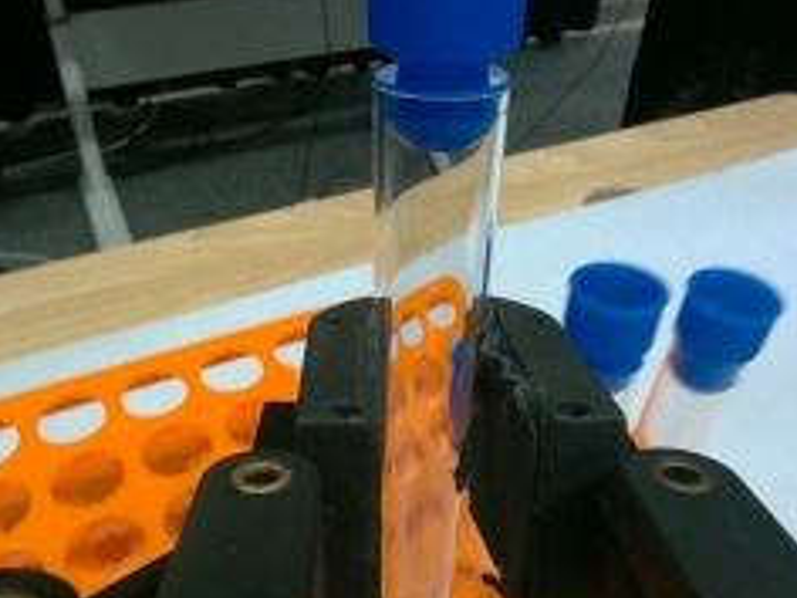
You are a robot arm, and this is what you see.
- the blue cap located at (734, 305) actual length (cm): 2.3
